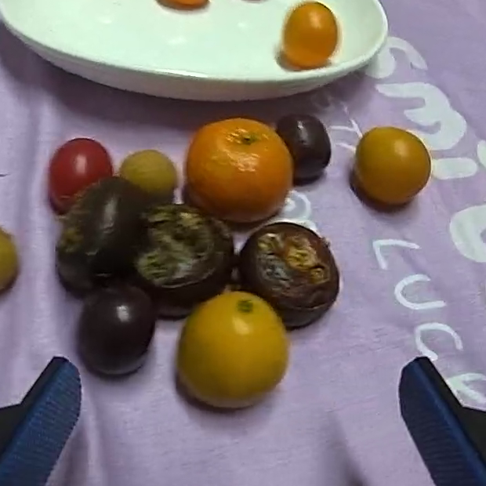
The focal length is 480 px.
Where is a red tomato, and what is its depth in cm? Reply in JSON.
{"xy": [79, 161], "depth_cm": 18.2}
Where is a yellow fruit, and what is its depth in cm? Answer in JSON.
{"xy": [231, 345], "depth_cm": 13.9}
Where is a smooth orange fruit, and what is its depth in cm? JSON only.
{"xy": [240, 168], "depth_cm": 18.7}
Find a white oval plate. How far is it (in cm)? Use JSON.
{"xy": [110, 34], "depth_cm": 27.1}
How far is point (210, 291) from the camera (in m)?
0.169
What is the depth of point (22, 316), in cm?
16.0
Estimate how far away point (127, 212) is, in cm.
16.1
